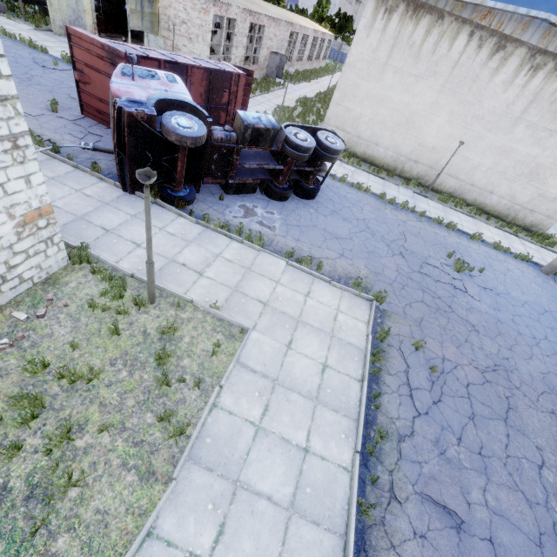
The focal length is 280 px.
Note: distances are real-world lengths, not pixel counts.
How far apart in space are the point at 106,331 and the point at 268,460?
4238mm

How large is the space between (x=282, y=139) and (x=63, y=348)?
915cm

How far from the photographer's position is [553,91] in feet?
47.6

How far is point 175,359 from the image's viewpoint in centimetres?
598

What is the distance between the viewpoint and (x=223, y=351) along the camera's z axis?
642 cm

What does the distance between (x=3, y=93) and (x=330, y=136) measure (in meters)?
10.1

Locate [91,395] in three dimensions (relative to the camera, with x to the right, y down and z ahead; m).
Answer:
(-3.40, 2.13, 5.07)

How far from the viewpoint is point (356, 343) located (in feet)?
25.3

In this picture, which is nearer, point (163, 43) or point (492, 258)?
point (492, 258)

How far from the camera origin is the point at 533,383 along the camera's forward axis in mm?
8586

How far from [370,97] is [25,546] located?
21.8 meters

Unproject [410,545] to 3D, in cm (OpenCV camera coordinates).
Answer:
(230, 465, 485)

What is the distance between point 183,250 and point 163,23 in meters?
20.7

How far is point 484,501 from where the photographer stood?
571 cm

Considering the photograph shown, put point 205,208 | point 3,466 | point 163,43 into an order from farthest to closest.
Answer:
point 163,43, point 205,208, point 3,466

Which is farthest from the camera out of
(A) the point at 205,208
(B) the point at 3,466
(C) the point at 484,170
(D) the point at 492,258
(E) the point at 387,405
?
(C) the point at 484,170

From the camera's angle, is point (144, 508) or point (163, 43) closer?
point (144, 508)

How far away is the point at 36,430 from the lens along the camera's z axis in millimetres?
4520

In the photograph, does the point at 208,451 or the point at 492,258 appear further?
the point at 492,258

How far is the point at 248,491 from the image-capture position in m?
4.74

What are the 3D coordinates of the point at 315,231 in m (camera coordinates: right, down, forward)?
(1.49, -1.87, 11.19)

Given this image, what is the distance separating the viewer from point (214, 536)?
4.24 metres

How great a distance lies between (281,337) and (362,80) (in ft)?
56.4
